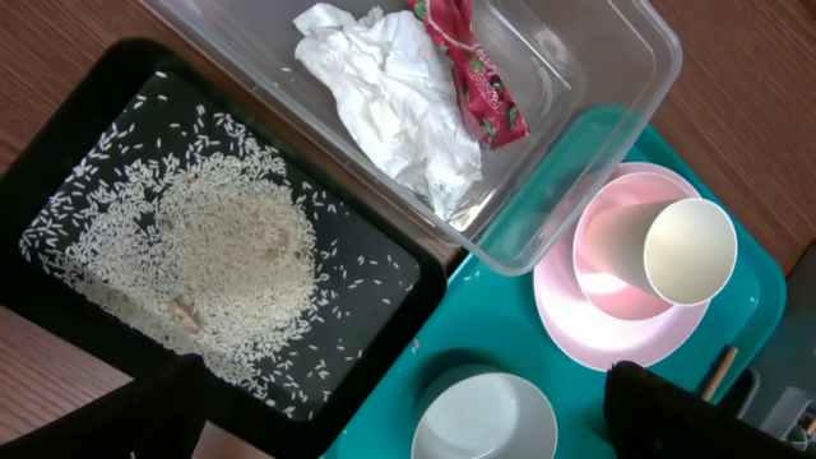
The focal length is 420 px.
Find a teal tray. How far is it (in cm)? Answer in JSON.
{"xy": [482, 327], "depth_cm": 36.0}
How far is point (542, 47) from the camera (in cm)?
34.0
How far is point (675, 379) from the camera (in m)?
0.41
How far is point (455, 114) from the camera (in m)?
0.31
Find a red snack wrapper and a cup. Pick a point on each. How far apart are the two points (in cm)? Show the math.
Red snack wrapper: pixel (497, 126), depth ≈ 28.8 cm
Cup: pixel (684, 241), depth ≈ 30.2 cm
Difference across the image ≈ 16.2 cm
Depth difference = 30.2 - 28.8 = 1.4 cm
Total distance = √(difference across the image² + depth difference²) = √(16.2² + 1.4²) = 16.3 cm
